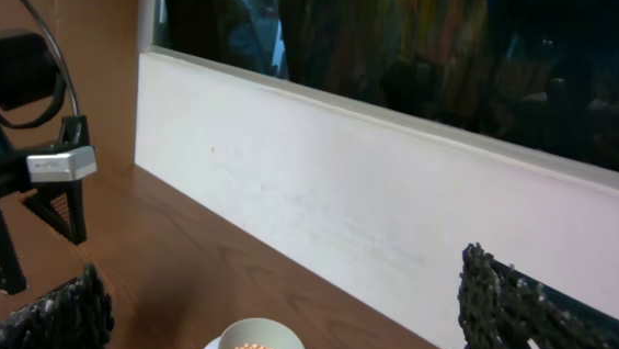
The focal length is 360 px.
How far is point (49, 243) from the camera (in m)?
0.736
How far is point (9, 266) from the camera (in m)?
0.294
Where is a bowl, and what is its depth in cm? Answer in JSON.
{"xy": [254, 330], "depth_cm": 51.5}
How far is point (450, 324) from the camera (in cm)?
62.5
